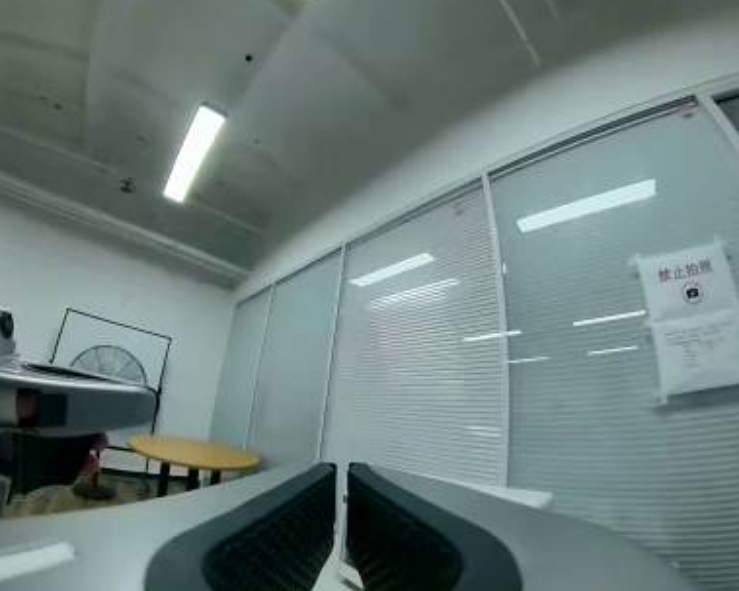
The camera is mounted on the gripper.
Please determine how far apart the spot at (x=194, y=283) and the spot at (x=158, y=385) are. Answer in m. 1.41m
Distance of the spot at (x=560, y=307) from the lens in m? 0.99m
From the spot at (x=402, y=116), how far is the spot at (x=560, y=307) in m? 2.00m
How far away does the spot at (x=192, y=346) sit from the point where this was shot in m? 3.19m
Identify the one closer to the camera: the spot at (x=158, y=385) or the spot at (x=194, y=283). The spot at (x=158, y=385)
